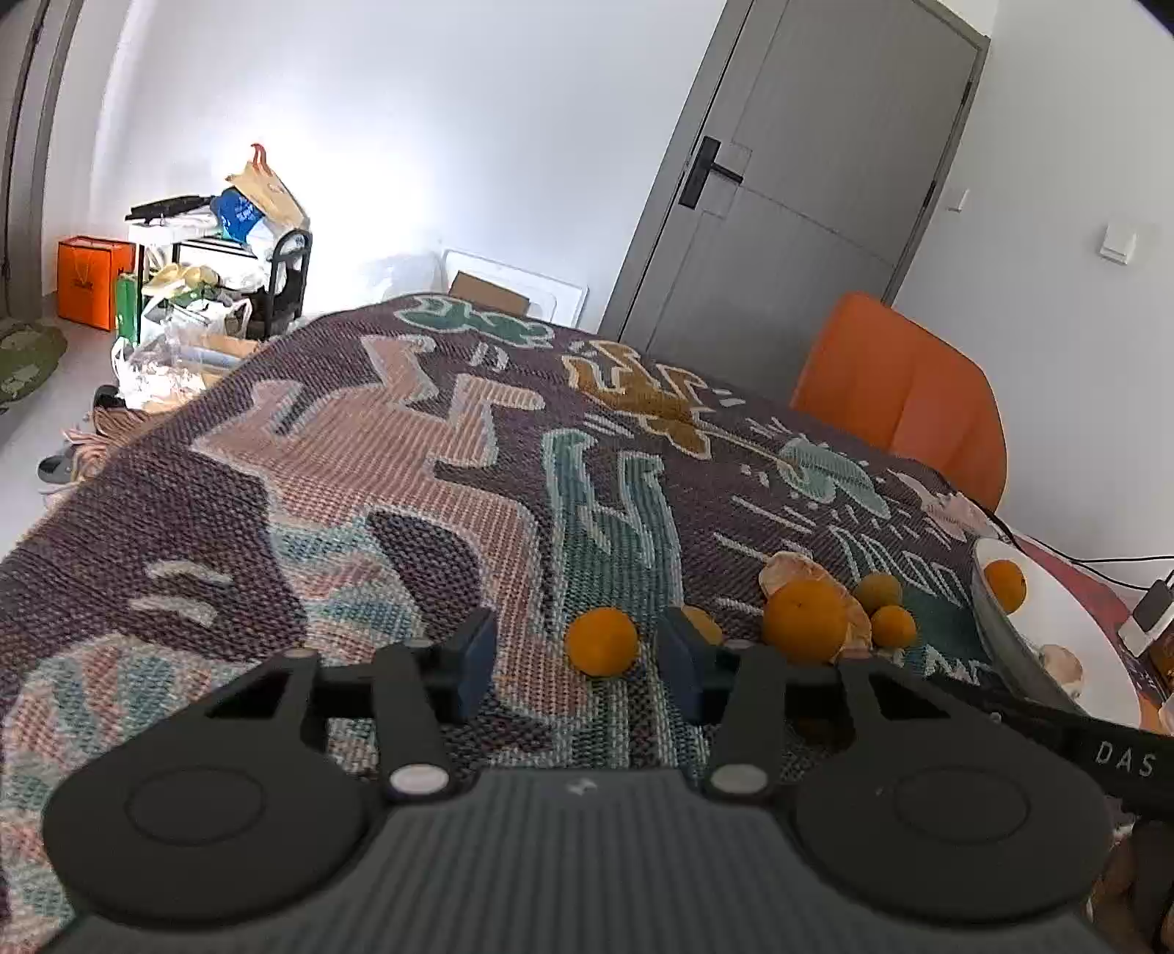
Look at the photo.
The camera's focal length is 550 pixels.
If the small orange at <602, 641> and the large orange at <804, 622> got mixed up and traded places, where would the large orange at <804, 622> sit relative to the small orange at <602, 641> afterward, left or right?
left
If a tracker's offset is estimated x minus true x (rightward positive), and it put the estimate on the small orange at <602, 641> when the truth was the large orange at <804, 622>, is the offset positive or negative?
negative
